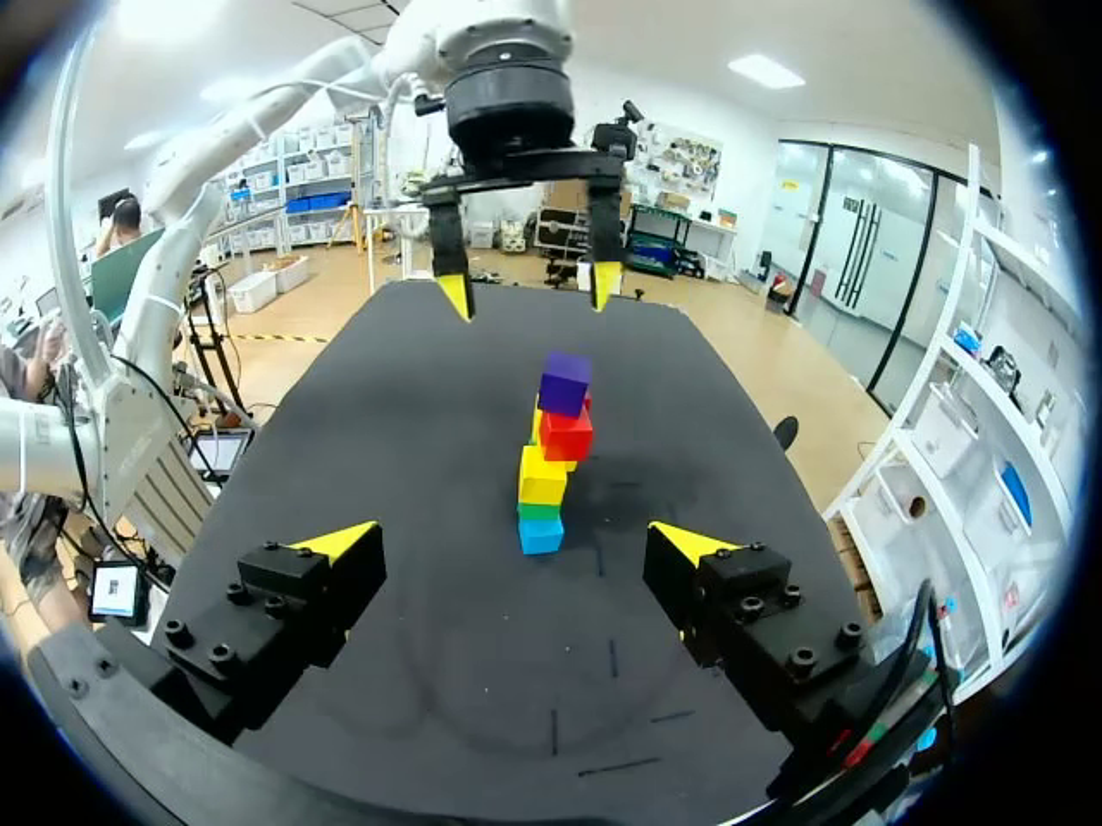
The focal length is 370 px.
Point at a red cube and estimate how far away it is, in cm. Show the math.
Location: (563, 437)
Endpoints: (541, 434), (593, 434)
Span in the image = 593 - 541 = 52 px
Physical span ≈ 3.5 cm
Distance = focal length × physical span / span in the image = 370 × 3.5 / 52 = 24.9 cm
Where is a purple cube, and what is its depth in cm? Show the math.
Location: (569, 374)
Endpoints: (558, 414), (571, 355)
Span in the image = √((571 - 558)² + (414 - 355)²) = 60 px
Physical span ≈ 4.1 cm
Distance = focal length × physical span / span in the image = 370 × 4.1 / 60 = 25.3 cm
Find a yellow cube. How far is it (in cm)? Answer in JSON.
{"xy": [541, 477], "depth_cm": 24.2}
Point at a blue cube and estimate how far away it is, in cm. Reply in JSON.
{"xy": [541, 534], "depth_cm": 27.0}
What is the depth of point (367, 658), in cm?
19.3
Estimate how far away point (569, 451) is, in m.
0.25
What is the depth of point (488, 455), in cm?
37.2
